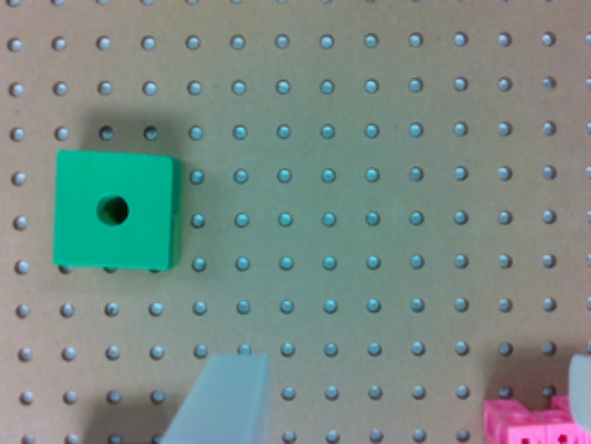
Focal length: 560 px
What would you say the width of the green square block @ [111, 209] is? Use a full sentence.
The green square block @ [111, 209] is approximately 2.5 inches in width.

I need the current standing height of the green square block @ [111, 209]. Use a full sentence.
In this pose, the height of the green square block @ [111, 209] is 1.3 inches.

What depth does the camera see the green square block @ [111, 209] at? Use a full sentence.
The depth at the green square block @ [111, 209] is 12.2 inches.

